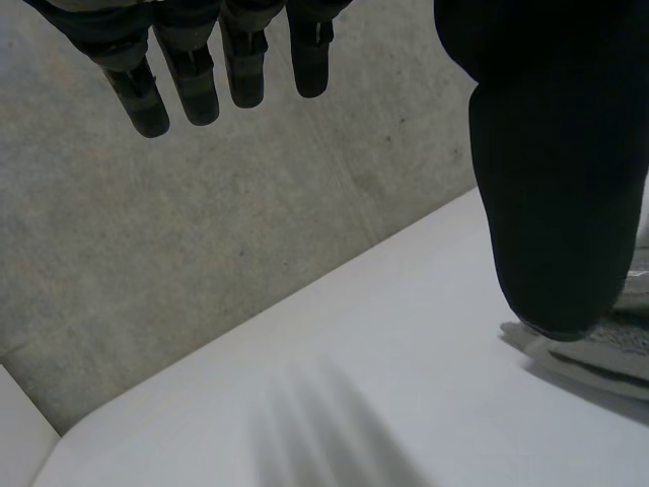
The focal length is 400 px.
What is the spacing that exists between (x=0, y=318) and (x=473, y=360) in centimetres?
60.9

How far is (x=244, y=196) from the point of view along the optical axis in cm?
61.6

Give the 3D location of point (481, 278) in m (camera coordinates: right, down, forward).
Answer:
(0.159, 0.032, 0.406)

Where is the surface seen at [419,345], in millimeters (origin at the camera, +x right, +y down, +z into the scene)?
(83, 87, 352)

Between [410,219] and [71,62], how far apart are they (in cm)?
55.6

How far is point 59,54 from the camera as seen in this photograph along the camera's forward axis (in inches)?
20.54

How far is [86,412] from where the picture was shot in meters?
0.587

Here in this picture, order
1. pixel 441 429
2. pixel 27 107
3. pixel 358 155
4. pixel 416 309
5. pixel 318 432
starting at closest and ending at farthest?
1. pixel 441 429
2. pixel 318 432
3. pixel 416 309
4. pixel 27 107
5. pixel 358 155

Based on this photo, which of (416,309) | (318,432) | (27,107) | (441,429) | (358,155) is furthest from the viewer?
(358,155)

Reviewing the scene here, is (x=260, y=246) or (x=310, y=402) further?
(x=260, y=246)

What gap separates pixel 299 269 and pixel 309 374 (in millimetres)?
278

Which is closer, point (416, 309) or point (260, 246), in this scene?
point (416, 309)

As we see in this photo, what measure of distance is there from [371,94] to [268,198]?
0.242 meters

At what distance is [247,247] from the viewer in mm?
627

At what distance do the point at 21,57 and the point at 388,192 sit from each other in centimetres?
55.2

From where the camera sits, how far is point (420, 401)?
0.944 ft

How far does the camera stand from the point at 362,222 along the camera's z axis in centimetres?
67.8

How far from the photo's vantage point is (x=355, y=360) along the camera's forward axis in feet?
1.245

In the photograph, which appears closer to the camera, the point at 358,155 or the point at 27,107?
the point at 27,107

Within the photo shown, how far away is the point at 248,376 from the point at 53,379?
1.089 feet

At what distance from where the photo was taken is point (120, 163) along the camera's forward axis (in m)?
0.560

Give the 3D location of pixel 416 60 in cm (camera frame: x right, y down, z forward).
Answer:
(15.3, -31.5, 66.9)

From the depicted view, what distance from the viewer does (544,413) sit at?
0.230 m
